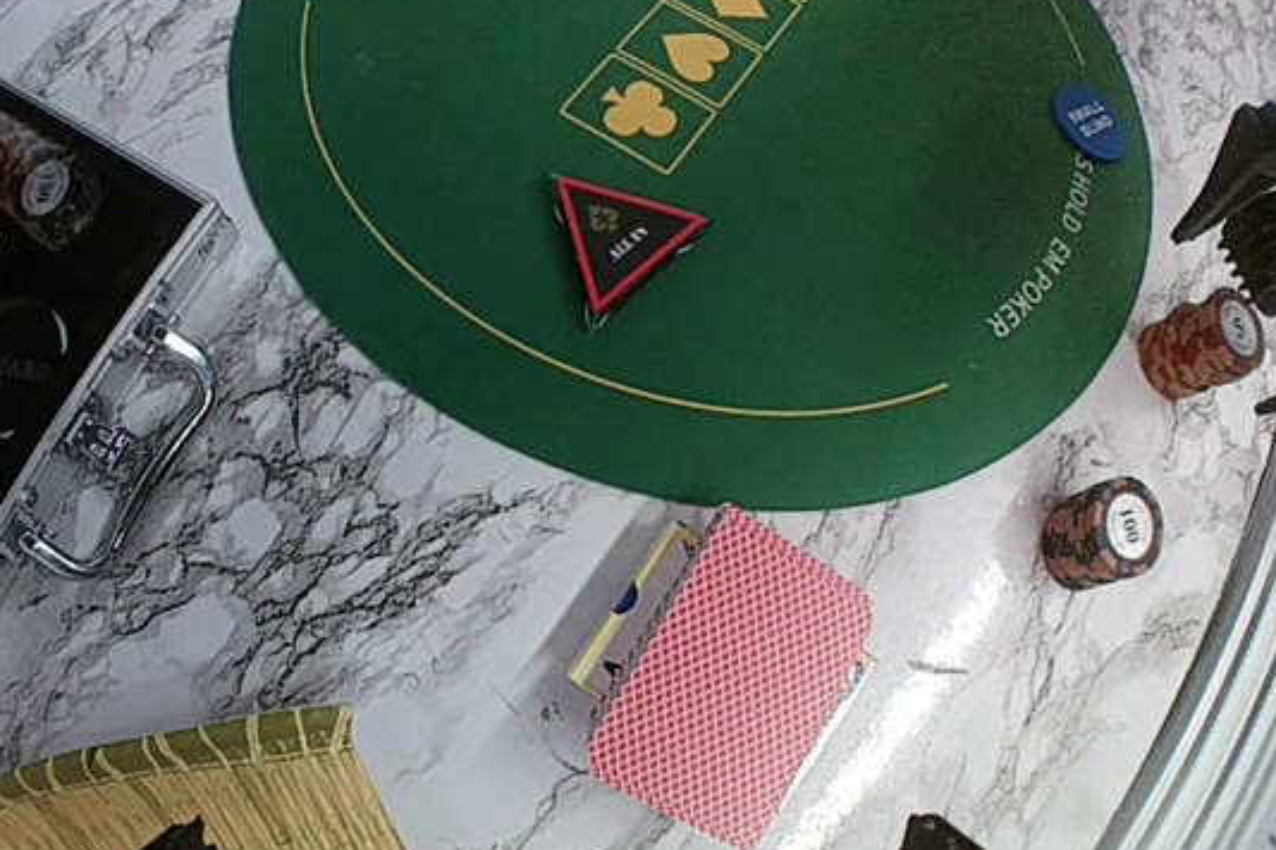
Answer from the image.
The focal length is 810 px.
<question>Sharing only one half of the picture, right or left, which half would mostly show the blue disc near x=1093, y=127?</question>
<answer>right</answer>
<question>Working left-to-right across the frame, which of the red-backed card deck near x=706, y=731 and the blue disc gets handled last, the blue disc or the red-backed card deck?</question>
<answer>the blue disc</answer>
